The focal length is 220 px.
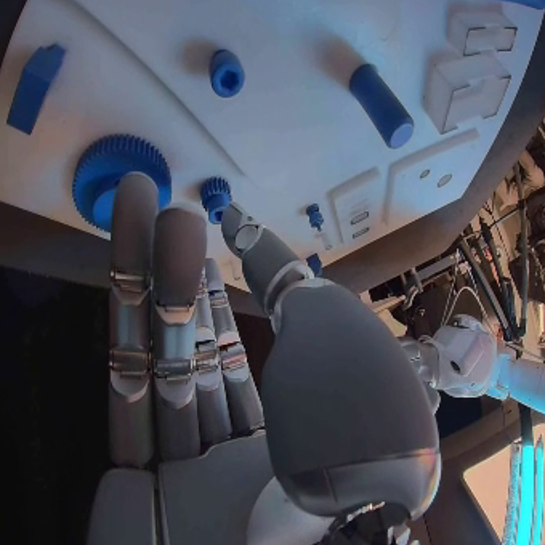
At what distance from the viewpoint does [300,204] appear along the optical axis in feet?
0.657

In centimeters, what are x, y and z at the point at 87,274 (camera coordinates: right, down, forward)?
(-18.3, -0.4, 16.8)

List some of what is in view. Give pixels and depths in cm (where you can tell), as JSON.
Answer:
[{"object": "blue block", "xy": [34, 85]}, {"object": "large blue gear", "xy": [113, 173], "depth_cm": 9.2}, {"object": "small gear", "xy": [217, 194], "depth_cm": 14.1}]

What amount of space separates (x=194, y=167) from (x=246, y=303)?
0.917ft

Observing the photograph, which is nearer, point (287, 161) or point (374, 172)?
point (287, 161)

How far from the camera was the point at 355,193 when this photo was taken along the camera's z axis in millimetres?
196

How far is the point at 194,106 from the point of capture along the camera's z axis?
87 mm

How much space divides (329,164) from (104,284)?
0.239 meters

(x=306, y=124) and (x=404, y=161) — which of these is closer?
(x=306, y=124)

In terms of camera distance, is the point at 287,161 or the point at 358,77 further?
the point at 287,161

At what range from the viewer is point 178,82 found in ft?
0.245

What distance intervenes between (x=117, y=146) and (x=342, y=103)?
0.122m

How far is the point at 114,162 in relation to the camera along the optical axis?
0.089 meters

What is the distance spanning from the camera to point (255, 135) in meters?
0.114

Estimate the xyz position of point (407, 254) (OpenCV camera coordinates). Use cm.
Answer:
(33.0, -4.4, 47.3)

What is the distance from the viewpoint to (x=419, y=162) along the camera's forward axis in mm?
177

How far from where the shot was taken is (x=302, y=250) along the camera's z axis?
28.3 cm

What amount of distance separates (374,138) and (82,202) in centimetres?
19.9
